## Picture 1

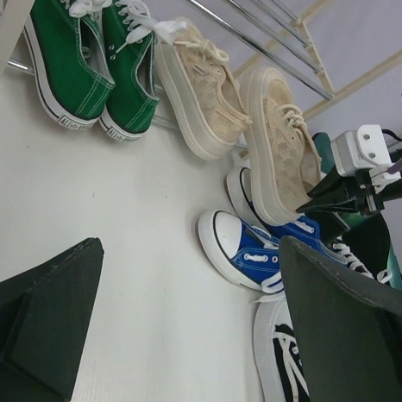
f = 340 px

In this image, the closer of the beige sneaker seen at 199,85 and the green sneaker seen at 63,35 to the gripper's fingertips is the green sneaker.
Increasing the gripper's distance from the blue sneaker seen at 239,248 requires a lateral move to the left.
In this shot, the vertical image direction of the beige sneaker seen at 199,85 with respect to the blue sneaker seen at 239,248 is up.
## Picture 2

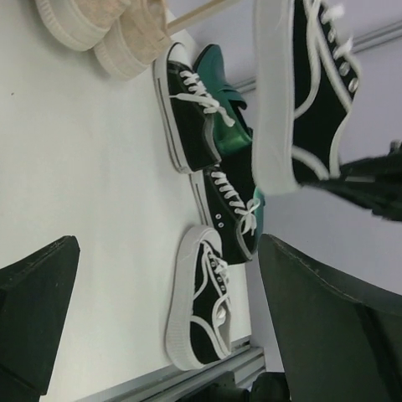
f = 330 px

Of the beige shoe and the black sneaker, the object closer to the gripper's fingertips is the black sneaker.
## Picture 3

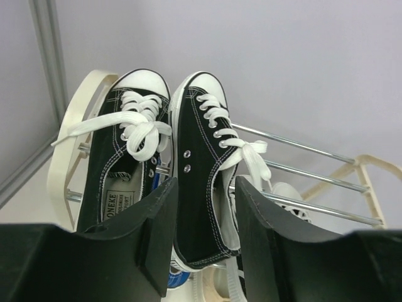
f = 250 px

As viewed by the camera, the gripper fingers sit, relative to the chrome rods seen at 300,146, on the left.
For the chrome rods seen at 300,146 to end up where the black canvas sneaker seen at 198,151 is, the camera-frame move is 17.2 cm to the left, 0.9 cm down and 17.3 cm back.
